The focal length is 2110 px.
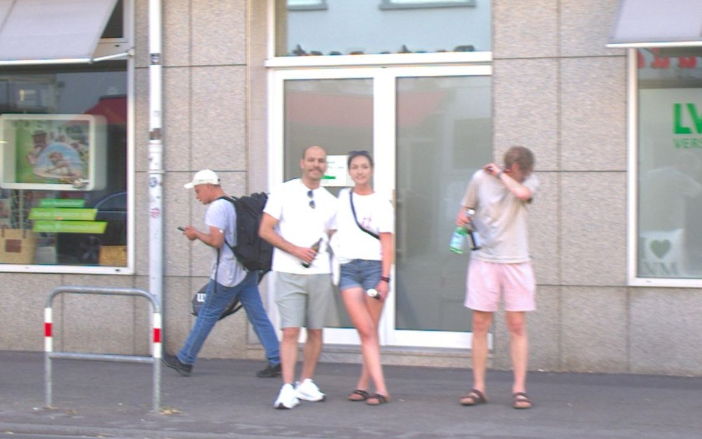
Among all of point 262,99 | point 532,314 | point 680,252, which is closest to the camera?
point 532,314

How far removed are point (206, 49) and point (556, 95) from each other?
124 inches

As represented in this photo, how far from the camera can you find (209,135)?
1753cm

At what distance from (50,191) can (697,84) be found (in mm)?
5872

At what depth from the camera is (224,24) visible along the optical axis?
17.5 meters

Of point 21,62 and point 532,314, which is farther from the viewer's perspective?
point 21,62

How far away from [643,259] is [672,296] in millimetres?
362

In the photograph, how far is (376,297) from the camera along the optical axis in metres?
14.7

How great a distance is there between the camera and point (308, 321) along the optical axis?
14591mm

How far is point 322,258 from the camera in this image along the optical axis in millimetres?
14610

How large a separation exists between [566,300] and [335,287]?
92.2 inches

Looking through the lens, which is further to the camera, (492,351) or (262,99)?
(262,99)

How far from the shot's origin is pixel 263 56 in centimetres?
1734

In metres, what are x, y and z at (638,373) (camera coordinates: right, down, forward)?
(2.17, 1.15, 15.98)

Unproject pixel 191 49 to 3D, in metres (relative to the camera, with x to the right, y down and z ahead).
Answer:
(-1.33, -1.41, 17.62)

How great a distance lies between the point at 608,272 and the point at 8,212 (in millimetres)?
6221

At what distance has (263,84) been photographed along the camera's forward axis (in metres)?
17.3

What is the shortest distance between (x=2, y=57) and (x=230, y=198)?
9.91 feet

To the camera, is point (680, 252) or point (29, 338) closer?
point (680, 252)

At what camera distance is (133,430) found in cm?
1402

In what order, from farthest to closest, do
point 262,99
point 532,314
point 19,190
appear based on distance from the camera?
1. point 19,190
2. point 262,99
3. point 532,314

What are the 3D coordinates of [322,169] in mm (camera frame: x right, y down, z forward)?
(-197, -341, 14567)

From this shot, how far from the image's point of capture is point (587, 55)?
16.1m
